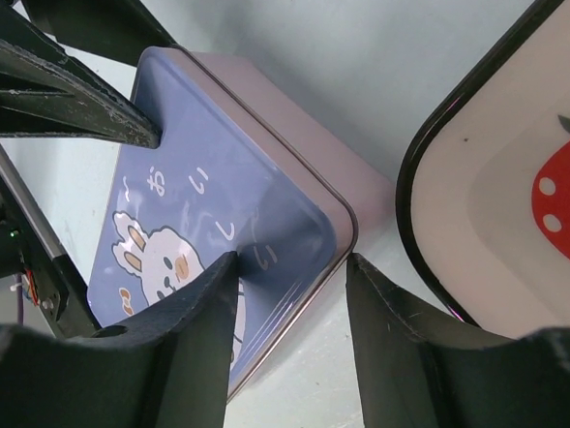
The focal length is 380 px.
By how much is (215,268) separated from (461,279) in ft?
0.29

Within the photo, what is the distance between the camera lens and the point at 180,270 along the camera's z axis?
7.00 inches

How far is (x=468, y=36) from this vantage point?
12.5 cm

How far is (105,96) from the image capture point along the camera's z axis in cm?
14.8

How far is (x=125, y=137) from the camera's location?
0.16 metres

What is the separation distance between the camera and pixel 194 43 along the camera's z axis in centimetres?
21.0

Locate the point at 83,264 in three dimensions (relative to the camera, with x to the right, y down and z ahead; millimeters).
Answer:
(-204, 52, 388)

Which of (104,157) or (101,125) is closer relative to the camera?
(101,125)

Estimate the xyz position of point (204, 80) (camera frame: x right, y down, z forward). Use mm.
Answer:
(-32, -52, 150)

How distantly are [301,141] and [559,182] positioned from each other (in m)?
0.09

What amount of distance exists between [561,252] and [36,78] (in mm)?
194

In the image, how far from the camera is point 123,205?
19.6 cm

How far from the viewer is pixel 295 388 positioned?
0.22 metres

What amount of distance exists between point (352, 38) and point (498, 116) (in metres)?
0.07

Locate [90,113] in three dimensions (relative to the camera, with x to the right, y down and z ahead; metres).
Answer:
(-0.078, -0.040, 0.154)

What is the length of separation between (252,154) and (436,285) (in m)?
0.08

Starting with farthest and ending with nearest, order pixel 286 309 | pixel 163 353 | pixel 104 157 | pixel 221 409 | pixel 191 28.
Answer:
pixel 104 157 > pixel 191 28 > pixel 286 309 > pixel 221 409 > pixel 163 353

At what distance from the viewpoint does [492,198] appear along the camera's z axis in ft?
0.42

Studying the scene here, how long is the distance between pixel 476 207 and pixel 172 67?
0.13m

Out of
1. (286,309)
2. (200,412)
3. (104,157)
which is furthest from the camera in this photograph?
(104,157)

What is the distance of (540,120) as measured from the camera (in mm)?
115

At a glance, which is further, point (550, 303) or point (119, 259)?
point (119, 259)

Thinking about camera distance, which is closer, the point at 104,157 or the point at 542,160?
the point at 542,160
